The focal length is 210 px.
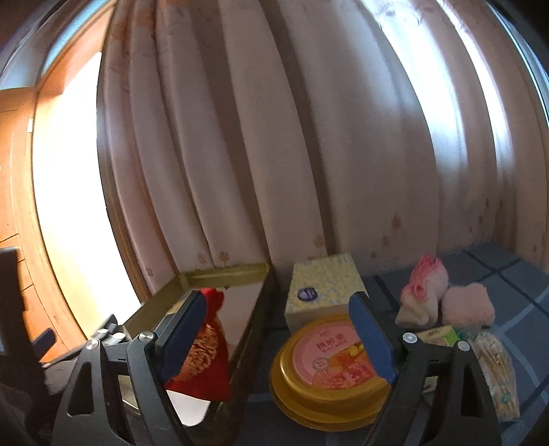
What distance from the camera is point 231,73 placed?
9.32 inches

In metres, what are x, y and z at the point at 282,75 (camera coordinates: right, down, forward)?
(0.007, -0.219, 0.228)

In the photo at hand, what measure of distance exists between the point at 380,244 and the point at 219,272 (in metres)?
0.285

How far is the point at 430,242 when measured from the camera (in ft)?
0.996

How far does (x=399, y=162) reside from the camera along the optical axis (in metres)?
0.262

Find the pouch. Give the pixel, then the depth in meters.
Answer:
[206,357], 0.133 meters

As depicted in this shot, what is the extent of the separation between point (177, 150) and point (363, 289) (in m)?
0.338

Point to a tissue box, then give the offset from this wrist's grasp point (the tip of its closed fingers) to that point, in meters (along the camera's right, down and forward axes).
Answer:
[323, 288], offset (0.051, 0.024, 0.104)

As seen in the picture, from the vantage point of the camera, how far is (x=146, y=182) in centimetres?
30.0

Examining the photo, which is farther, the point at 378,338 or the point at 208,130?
the point at 208,130

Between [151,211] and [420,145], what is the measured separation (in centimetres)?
46.3

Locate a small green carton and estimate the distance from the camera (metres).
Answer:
[441, 336], 0.132 metres

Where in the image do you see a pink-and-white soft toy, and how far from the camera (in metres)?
(425, 288), 0.184 metres

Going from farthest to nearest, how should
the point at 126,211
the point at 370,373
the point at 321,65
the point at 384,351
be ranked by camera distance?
the point at 126,211 > the point at 321,65 > the point at 370,373 > the point at 384,351

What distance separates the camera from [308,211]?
30.1 cm

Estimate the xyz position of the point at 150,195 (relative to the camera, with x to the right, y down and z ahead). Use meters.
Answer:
(-0.217, -0.070, 0.310)

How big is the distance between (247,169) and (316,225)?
13.0 cm

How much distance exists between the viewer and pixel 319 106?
25.4 centimetres

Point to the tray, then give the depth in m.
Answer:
(226, 274), 0.368 m

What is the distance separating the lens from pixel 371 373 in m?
0.112

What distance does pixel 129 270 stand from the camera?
1.366ft

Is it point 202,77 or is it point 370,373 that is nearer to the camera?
point 370,373

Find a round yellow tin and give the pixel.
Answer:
(329, 374)
